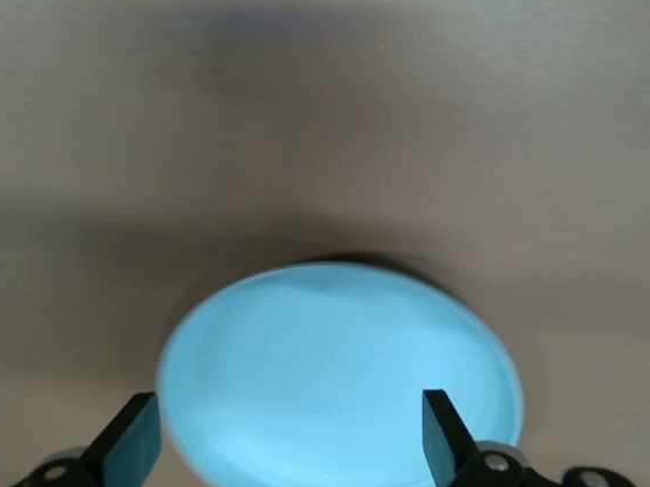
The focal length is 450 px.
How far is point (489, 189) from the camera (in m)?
0.207
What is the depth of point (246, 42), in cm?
19.1
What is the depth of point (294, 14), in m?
0.184
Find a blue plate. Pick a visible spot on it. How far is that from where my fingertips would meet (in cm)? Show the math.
Where the fingertips would meet: at (292, 396), depth ≈ 16.4 cm
Blue plate: at (294, 375), depth ≈ 26.3 cm
Ahead = object depth - fingertip depth = 26.3 - 16.4 = 9.9 cm
Right of the fingertips ≈ -0.6 cm
Down from the fingertips ≈ 2.4 cm
Straight-line distance = √(ahead² + right² + down²) = √(9.9² + (-0.6)² + 2.4²) = 10.2 cm
